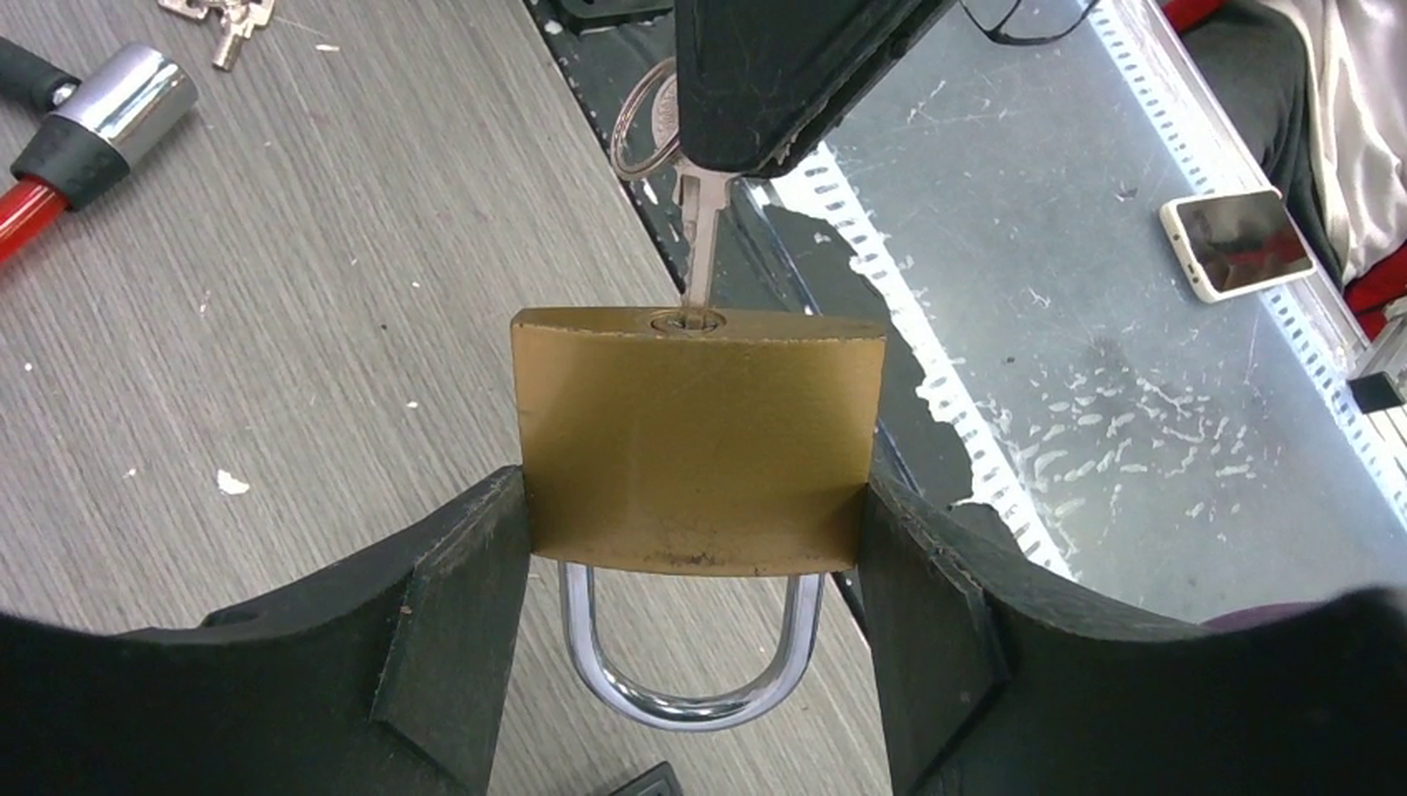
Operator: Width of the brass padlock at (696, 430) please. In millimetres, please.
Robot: 64
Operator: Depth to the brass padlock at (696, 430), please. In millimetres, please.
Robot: 127
